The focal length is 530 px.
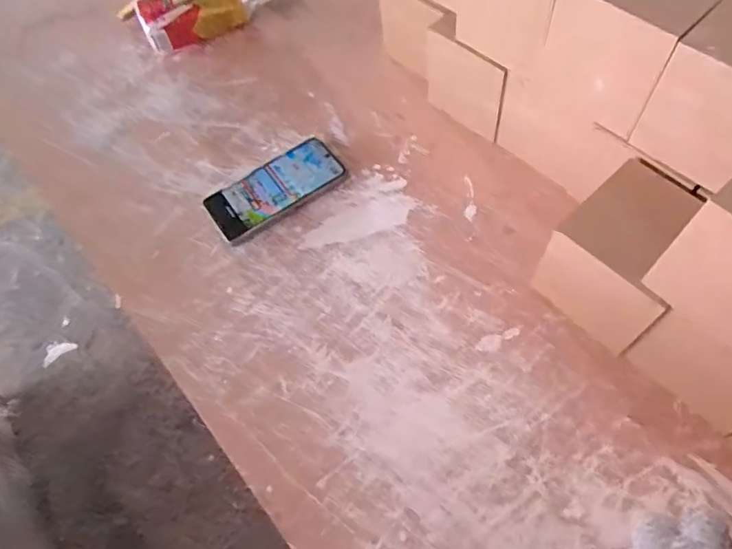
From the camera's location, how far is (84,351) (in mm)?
1364

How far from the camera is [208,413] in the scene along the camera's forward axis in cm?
51.7

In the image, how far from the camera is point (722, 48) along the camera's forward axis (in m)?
0.39

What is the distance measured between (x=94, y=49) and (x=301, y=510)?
711mm

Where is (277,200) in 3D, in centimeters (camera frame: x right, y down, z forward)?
(-10.2, -8.6, 61.8)

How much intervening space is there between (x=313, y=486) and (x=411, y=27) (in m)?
0.52

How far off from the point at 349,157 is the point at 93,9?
45.9cm

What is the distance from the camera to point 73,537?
1.17 meters

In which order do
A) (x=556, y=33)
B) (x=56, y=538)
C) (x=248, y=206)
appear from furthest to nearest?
1. (x=56, y=538)
2. (x=248, y=206)
3. (x=556, y=33)

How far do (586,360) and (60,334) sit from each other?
1.42 metres

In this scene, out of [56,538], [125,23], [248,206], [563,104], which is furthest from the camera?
[56,538]

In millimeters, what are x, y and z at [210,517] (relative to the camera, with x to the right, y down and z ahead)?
(-350, 547, 1203)

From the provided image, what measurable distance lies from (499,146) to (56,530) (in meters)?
1.21

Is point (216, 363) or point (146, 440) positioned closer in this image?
point (216, 363)

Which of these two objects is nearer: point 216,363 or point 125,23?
point 216,363

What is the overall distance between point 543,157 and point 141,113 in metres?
0.50

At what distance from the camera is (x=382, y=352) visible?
52.8 centimetres

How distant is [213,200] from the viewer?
62.5 centimetres

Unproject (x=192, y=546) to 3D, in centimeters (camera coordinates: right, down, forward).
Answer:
(-38.1, 59.8, 117.7)

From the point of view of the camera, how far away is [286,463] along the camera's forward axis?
1.607 feet

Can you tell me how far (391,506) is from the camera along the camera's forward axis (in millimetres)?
460

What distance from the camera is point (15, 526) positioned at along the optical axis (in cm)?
108.9

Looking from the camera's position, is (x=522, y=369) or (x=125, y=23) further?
(x=125, y=23)
